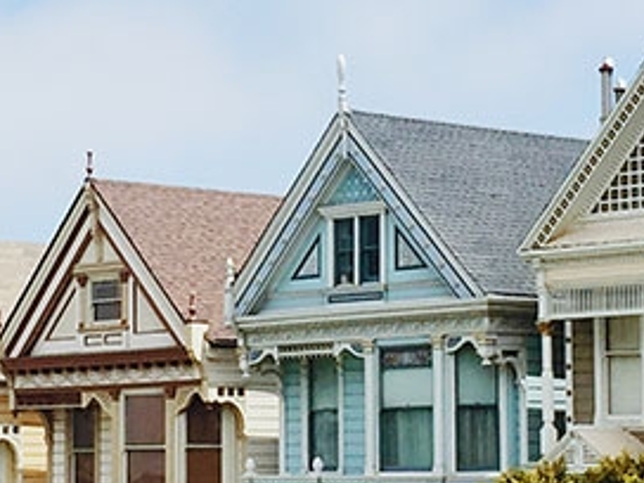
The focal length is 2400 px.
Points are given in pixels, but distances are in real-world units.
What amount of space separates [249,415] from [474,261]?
7211mm

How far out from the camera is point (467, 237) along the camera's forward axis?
1644 inches

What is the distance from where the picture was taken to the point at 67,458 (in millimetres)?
49408

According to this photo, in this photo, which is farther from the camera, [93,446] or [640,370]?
[93,446]

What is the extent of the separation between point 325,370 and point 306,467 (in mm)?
1816

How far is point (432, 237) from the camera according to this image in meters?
41.3

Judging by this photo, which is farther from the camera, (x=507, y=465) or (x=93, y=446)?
(x=93, y=446)

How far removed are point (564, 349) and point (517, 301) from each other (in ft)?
4.34

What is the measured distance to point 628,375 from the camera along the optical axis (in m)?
39.2

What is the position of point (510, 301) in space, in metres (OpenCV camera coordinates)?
(3.17, 1.02, 40.69)

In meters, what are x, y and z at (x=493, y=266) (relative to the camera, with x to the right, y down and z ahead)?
(2.95, 0.43, 41.46)

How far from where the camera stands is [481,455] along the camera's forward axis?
41.4 meters

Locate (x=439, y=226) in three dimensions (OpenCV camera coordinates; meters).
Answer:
(2.01, -0.26, 41.45)

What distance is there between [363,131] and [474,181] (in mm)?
2358

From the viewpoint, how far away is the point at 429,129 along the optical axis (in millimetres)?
44125

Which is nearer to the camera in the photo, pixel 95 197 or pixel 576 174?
pixel 576 174

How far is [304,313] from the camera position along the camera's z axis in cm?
4344

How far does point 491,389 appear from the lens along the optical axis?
41.3 meters

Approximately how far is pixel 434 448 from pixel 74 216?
1049cm

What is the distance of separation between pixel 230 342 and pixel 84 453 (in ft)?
16.7

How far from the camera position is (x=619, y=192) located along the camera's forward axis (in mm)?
38250
